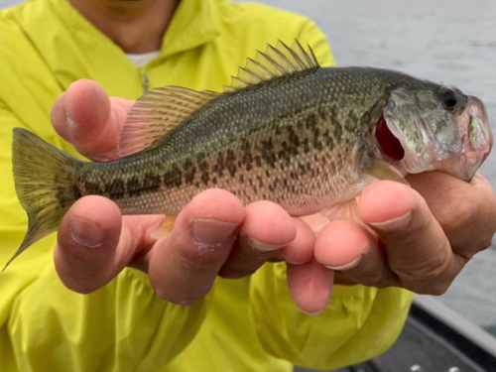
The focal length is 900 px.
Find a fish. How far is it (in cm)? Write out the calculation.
Pixel: (264, 140)
Edge pixels: (14, 180), (482, 108)
Size in the image = sqrt((482 - 14)**2 + (180 - 108)**2) = 474 px
Physical size ~ 18.5 cm
Distance from the camera = focal length * physical size / size in the image = 900 * 18.5 / 474 = 35.1 cm
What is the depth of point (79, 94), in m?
0.340
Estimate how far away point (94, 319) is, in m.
0.389
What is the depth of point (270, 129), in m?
0.348
